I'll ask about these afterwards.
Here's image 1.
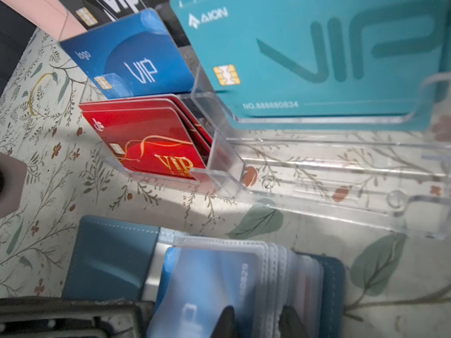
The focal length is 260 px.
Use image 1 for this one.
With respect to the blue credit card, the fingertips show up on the left side of the frame.
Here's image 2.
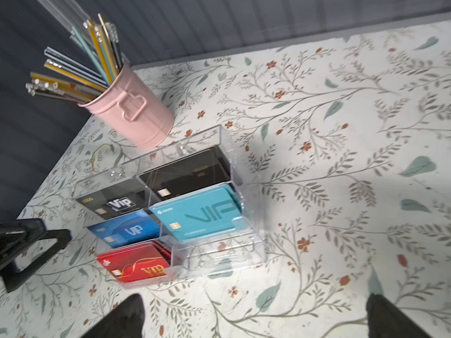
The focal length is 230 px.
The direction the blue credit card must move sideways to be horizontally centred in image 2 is right.
